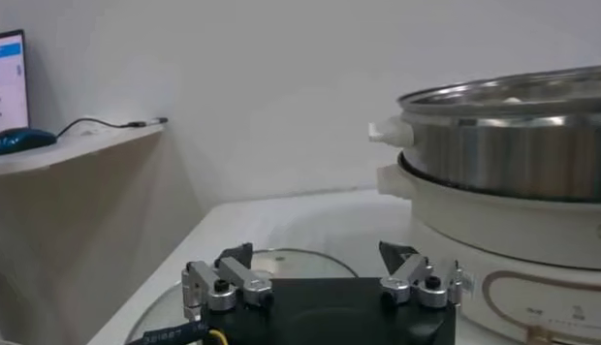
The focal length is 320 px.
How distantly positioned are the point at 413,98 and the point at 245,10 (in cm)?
42.4

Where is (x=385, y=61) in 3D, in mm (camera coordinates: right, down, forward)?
(170, -222, 636)

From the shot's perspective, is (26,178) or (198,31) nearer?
(198,31)

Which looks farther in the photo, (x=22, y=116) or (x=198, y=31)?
(x=22, y=116)

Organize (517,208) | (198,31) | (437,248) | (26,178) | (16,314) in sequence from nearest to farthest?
(517,208) < (437,248) < (198,31) < (26,178) < (16,314)

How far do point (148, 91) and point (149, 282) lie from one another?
1.437 ft

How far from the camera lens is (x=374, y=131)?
33.7cm

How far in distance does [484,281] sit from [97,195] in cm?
86.0

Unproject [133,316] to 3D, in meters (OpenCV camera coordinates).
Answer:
(-0.214, 0.184, 0.404)

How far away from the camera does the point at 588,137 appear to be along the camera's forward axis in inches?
7.97

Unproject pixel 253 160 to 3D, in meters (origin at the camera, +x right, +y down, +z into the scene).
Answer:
(-0.108, -0.028, 0.731)

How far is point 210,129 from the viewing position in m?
0.722

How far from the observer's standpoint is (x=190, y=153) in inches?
29.30

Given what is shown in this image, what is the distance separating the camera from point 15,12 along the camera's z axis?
2.313 feet

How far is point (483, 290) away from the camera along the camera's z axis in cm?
27.5

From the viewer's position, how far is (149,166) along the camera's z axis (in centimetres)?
76.5

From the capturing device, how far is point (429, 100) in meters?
0.411

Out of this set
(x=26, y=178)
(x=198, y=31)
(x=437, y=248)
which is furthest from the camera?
(x=26, y=178)

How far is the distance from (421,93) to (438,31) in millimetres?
279

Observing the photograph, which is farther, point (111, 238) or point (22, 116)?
point (111, 238)

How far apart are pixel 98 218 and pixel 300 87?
0.624 metres

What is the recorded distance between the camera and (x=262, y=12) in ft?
2.096
